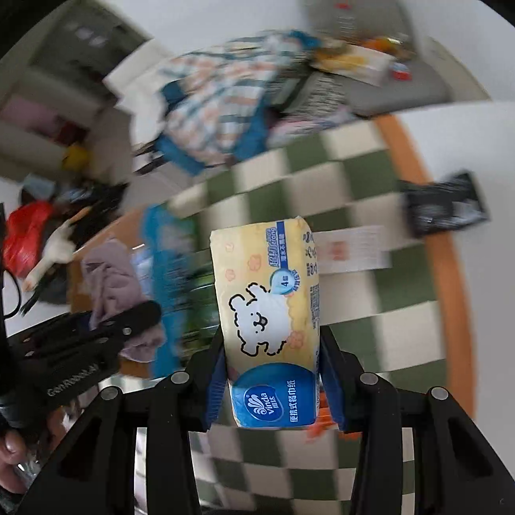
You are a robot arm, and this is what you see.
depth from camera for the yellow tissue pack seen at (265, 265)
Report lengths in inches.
3.7 inches
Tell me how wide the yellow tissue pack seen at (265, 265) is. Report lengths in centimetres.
4.0 centimetres
